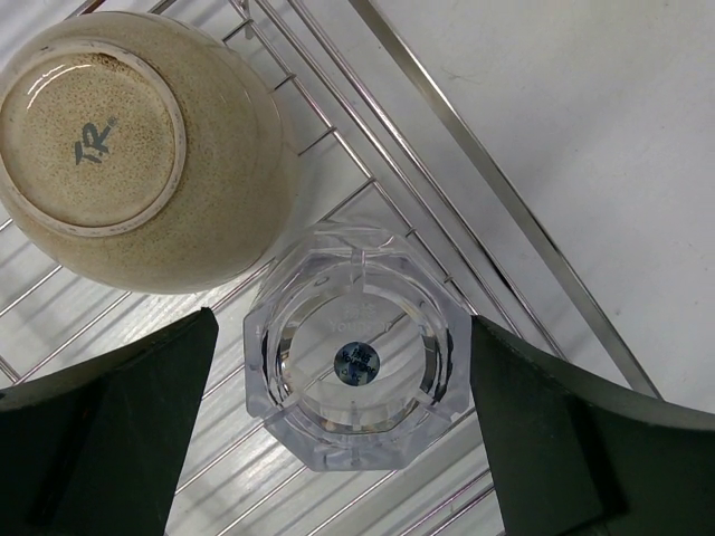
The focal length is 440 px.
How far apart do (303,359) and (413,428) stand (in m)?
0.04

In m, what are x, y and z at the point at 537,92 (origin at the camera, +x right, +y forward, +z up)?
(0.095, 0.226, 0.093)

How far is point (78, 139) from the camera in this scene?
5.35 inches

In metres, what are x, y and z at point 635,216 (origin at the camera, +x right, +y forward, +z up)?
(0.151, 0.234, 0.030)

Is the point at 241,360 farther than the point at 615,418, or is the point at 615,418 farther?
the point at 241,360

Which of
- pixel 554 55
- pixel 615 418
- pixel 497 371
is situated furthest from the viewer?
pixel 554 55

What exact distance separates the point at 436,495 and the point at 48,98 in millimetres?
257

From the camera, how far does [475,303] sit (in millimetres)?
237

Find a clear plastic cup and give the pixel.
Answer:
[358,374]

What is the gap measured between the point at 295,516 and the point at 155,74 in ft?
0.76

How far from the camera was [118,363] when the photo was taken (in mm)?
96

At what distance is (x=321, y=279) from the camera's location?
11.8 cm

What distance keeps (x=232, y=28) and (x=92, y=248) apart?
5.38 inches

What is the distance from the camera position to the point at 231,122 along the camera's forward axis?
149mm

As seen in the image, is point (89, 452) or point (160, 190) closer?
point (89, 452)

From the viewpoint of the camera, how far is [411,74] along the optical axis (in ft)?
0.73

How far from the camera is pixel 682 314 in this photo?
0.24m

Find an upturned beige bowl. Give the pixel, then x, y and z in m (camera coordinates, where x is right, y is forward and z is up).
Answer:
(135,145), at (-0.069, 0.137, 0.039)

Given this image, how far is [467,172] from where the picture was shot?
23.0 cm
